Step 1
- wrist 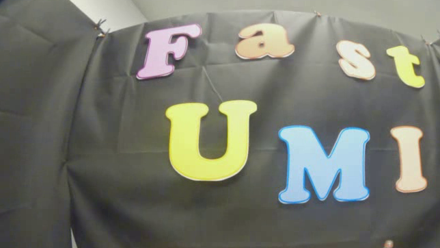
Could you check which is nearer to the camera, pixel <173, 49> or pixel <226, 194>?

Pixel <226, 194>.

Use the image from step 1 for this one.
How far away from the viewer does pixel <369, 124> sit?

Approx. 73.6 cm.

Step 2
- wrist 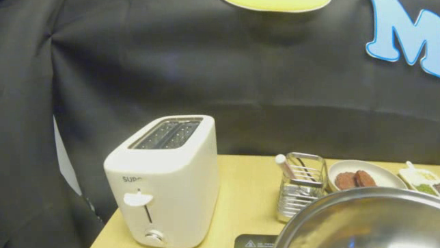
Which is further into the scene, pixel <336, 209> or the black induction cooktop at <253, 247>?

The black induction cooktop at <253, 247>.

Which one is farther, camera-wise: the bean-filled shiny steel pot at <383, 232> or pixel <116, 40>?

Pixel <116, 40>.

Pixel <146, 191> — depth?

Approx. 26.5 cm.

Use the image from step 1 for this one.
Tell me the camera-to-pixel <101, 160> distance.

Approx. 87.3 cm.

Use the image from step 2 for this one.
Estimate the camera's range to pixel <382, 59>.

Approx. 47.5 cm.

